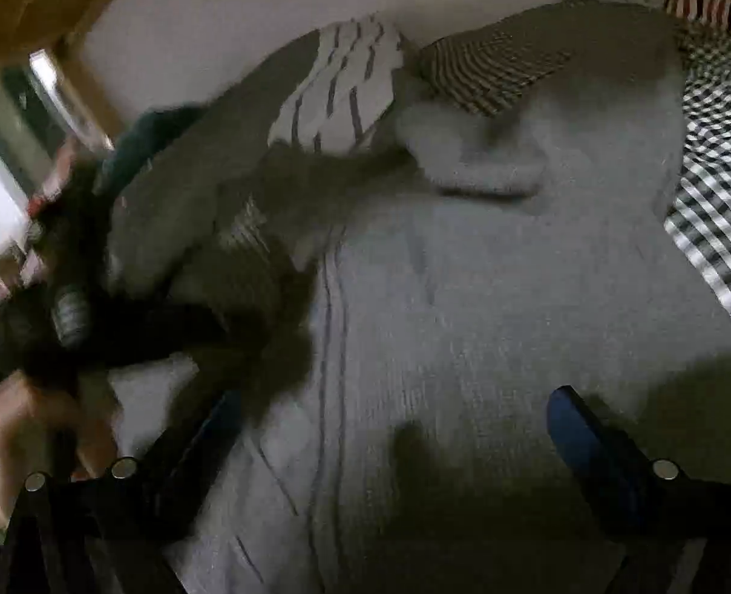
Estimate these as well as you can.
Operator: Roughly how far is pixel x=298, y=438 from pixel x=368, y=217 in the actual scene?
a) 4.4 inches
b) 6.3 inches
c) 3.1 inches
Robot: b
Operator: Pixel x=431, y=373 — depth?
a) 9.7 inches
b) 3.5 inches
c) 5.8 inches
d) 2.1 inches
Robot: c
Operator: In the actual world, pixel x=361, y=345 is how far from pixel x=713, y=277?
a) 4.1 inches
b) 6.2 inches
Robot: b
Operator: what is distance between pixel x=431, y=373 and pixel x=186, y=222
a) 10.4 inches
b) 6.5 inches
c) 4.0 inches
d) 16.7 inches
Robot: d
